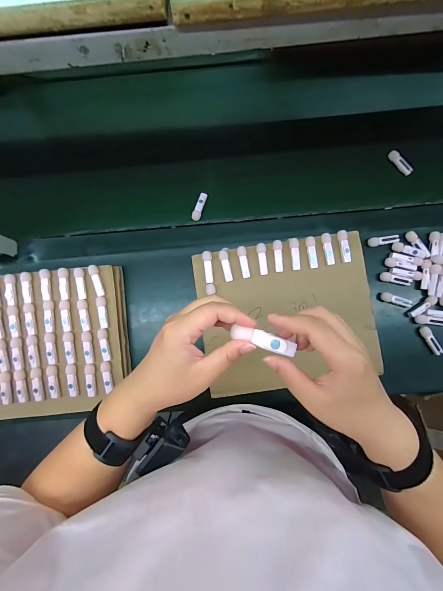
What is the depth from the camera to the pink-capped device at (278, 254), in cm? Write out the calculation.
Edges: (277, 240), (278, 272)
Real size across the line of sight: about 6.6 cm
Size in pixels = sqrt((278 - 277)^2 + (272 - 240)^2) = 32 px
Focal length: about 290 px
Distance = focal length * real size / size in pixels = 290 * 6.6 / 32 = 59.8 cm
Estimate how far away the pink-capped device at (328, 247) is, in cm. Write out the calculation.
Edges: (324, 233), (331, 265)
Real size across the line of sight: about 6.7 cm
Size in pixels = sqrt((331 - 324)^2 + (265 - 233)^2) = 33 px
Distance = focal length * real size / size in pixels = 290 * 6.7 / 33 = 58.9 cm
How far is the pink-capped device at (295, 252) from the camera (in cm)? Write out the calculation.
Edges: (293, 238), (297, 270)
Real size across the line of sight: about 6.6 cm
Size in pixels = sqrt((297 - 293)^2 + (270 - 238)^2) = 32 px
Distance = focal length * real size / size in pixels = 290 * 6.6 / 32 = 59.8 cm
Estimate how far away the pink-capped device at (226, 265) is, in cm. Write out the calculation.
Edges: (222, 249), (229, 282)
Real size across the line of sight: about 6.9 cm
Size in pixels = sqrt((229 - 222)^2 + (282 - 249)^2) = 34 px
Distance = focal length * real size / size in pixels = 290 * 6.9 / 34 = 58.9 cm
